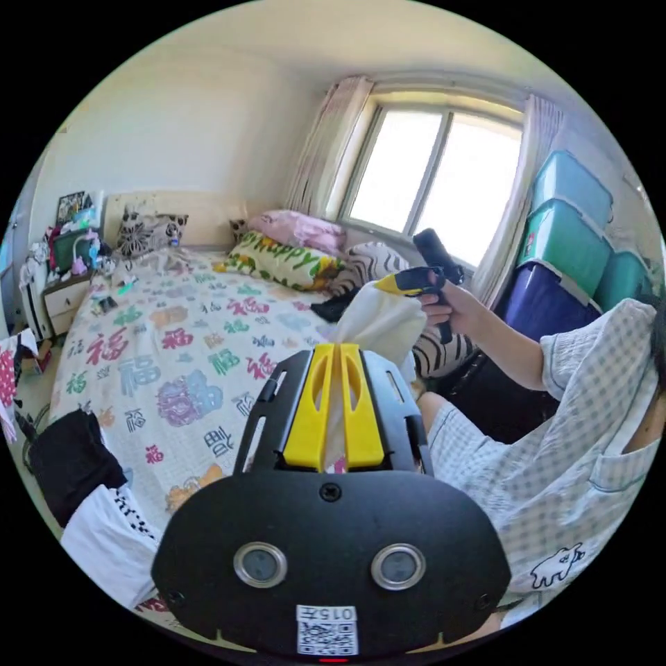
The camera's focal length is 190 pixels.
Prompt: What's the camera depth reading for point (x=247, y=408) in m? Just the number.
Response: 0.557

Prompt: Find the distance between point (x=182, y=360) and the camera. (Unit: m) Just the number.
Response: 0.612

Prompt: How far does the camera sit from point (x=385, y=239) in m? Just the number.
Response: 1.714

Prompt: Compute the depth of point (x=463, y=196) in camera coordinates. (Unit: m) Just the number.
Response: 1.283

